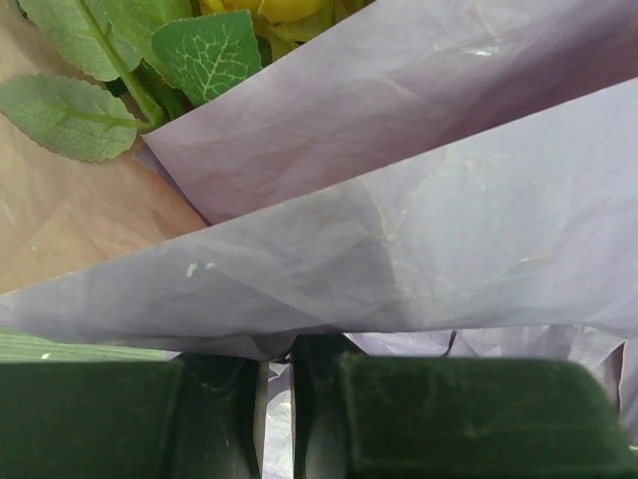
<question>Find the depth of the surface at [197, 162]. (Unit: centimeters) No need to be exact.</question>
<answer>about 14cm</answer>
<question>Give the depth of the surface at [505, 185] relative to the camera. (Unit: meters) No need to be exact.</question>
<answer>about 0.08m</answer>
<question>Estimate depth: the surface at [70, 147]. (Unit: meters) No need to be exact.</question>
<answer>about 0.13m</answer>
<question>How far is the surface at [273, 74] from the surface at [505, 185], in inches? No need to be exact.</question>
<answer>about 3in</answer>
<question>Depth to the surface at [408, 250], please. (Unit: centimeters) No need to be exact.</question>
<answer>about 8cm</answer>
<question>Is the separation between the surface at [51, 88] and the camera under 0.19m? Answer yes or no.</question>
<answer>yes</answer>
